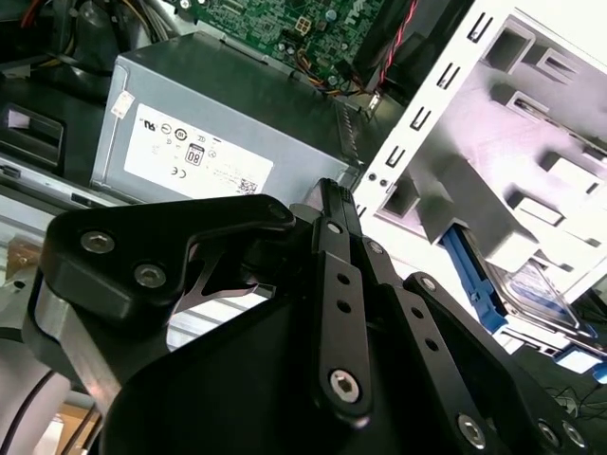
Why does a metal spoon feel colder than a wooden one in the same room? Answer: Metal conducts heat away from your hand faster than wood does.
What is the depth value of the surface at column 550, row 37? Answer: Depth: 11.9 inches.
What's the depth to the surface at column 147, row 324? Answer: 2.8 inches, roughly.
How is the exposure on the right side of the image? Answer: Very bright, partly washed out
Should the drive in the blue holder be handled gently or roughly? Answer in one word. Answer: Gently
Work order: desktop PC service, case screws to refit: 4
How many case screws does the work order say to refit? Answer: 4 screws
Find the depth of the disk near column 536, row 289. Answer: Around 12.6 inches.
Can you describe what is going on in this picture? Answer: A black mechanical hand with several jointed fingers is held over an opened desktop computer. Inside the metal case are a grey power supply with a white label, a green circuit board and some cables. On the right, a drive sits in a blue holder.
